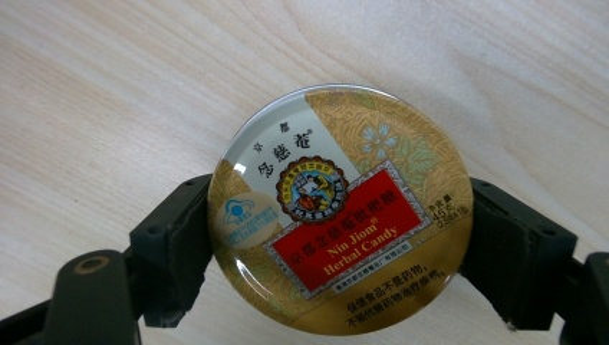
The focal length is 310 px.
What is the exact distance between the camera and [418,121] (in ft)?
0.22

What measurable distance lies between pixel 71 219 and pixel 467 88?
153 mm

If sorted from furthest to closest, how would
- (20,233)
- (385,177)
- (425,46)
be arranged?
(20,233)
(425,46)
(385,177)

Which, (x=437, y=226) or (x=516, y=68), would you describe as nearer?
(x=437, y=226)

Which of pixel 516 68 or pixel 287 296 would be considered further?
pixel 516 68

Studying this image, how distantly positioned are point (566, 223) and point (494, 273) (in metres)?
0.07

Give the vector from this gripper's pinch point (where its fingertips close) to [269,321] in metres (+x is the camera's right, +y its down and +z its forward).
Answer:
(-0.023, 0.054, 0.015)

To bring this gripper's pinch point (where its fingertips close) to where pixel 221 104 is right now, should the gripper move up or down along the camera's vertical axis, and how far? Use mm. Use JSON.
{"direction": "up", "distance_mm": 30}

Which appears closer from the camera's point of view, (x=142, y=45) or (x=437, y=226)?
(x=437, y=226)

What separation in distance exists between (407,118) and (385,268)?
0.114ft

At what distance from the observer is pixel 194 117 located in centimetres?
11.0

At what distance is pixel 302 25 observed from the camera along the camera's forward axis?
0.10m

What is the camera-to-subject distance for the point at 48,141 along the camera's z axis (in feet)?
0.37

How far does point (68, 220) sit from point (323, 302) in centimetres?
10.8

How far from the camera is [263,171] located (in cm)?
7.0

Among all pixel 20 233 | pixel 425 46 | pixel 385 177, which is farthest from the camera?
pixel 20 233

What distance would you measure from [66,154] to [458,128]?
141 mm

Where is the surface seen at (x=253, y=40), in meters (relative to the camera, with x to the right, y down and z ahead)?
(-0.017, -0.043, 0.103)

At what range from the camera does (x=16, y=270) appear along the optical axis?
0.416 ft

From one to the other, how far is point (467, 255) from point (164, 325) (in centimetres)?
7.4

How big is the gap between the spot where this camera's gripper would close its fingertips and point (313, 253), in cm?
4.2

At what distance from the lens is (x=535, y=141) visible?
0.11m

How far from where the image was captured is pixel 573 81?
10.2 centimetres

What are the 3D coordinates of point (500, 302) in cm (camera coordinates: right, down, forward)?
(4.3, 2.9, 6.8)

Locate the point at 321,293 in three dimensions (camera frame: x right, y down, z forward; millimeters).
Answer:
(4, 29, 75)

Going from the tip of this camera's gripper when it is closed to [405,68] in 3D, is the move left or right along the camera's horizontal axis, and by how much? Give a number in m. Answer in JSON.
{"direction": "right", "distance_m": 0.025}

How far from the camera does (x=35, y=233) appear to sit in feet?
0.40
